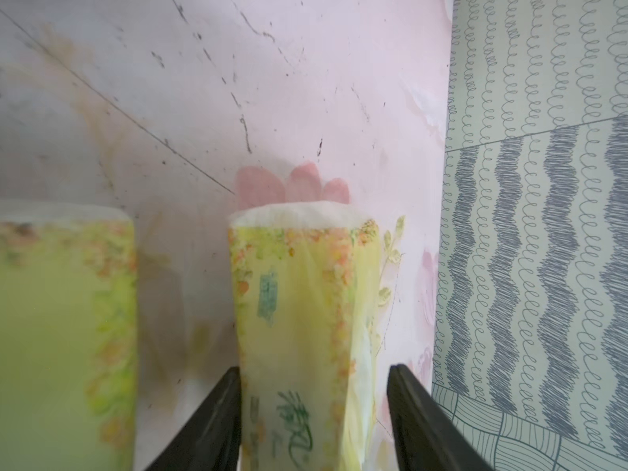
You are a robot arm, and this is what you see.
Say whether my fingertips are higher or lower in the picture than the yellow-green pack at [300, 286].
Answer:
In the picture, the fingertips appear lower than the yellow-green pack at [300, 286].
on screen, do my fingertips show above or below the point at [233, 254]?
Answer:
The fingertips appear below the point at [233, 254] in the shot.
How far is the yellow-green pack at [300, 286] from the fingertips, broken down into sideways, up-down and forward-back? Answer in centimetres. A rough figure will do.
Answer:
1 cm to the left, 4 cm up and 0 cm forward in the hand's frame.
